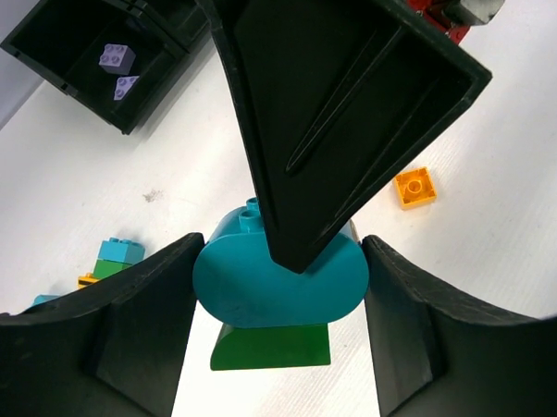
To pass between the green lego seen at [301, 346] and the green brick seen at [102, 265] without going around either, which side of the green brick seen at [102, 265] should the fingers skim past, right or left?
right
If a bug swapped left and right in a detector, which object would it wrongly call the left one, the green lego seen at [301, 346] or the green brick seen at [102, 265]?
the green lego
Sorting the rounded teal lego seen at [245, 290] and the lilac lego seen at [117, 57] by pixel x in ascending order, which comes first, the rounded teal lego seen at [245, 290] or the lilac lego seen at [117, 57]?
the lilac lego
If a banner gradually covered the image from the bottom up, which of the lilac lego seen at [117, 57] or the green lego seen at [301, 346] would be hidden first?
the green lego
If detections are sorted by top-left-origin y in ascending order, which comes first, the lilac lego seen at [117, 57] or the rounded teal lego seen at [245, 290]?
the lilac lego
